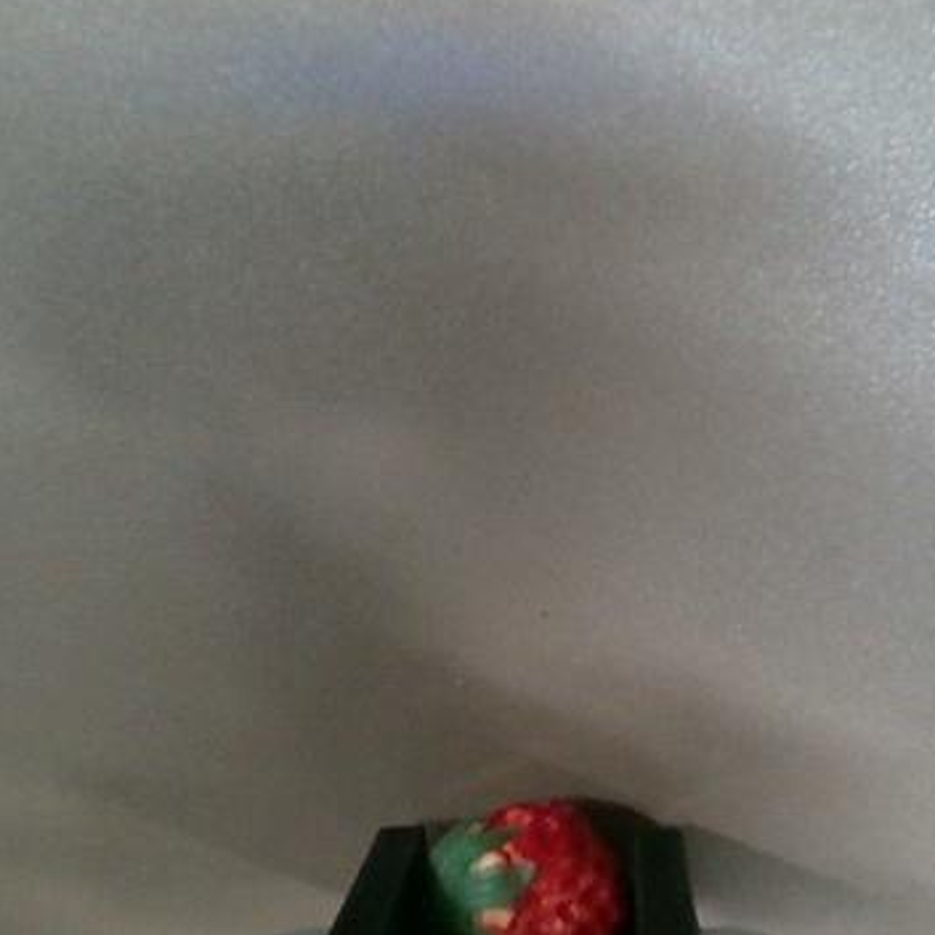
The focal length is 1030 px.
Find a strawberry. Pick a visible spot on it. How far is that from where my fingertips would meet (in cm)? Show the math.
Where the fingertips would meet: pixel (531, 896), depth ≈ 16.4 cm
Strawberry: pixel (529, 917), depth ≈ 13.4 cm
Ahead = object depth - fingertip depth = 13.4 - 16.4 = -3.0 cm
Right of the fingertips ≈ 0.2 cm
Down from the fingertips ≈ -0.8 cm
Distance = sqrt(ahead^2 + right^2 + down^2) = sqrt((-3.0)^2 + 0.2^2 + (-0.8)^2) = 3.1 cm
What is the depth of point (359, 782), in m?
0.156
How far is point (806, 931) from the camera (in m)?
0.157
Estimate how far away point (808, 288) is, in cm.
13.1
